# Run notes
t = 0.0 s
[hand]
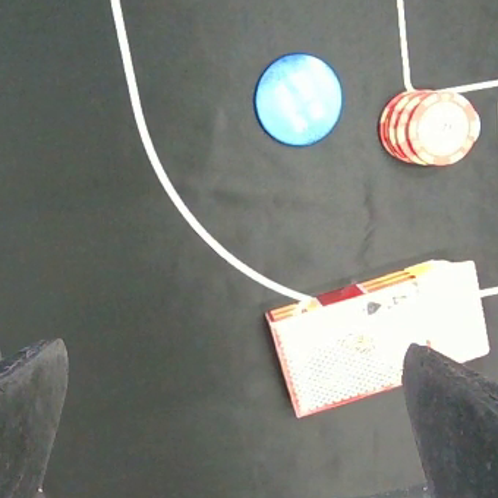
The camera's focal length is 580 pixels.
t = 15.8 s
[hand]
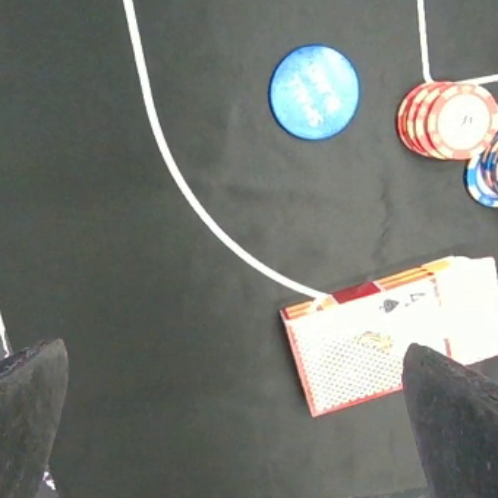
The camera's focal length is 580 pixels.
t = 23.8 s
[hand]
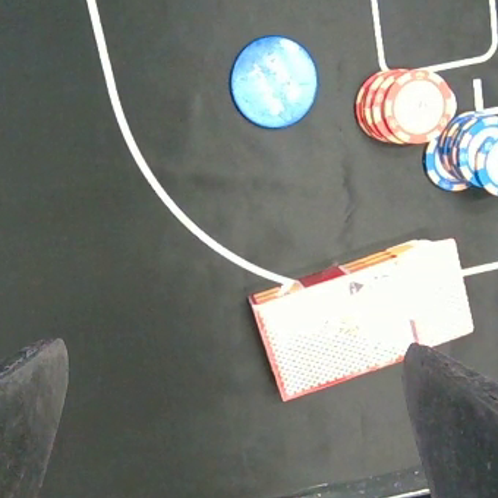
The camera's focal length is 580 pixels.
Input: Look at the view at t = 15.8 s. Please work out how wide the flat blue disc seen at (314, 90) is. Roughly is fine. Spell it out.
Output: Five centimetres.
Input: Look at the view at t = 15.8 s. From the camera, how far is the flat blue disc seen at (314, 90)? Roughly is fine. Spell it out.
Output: Thirty-one centimetres.
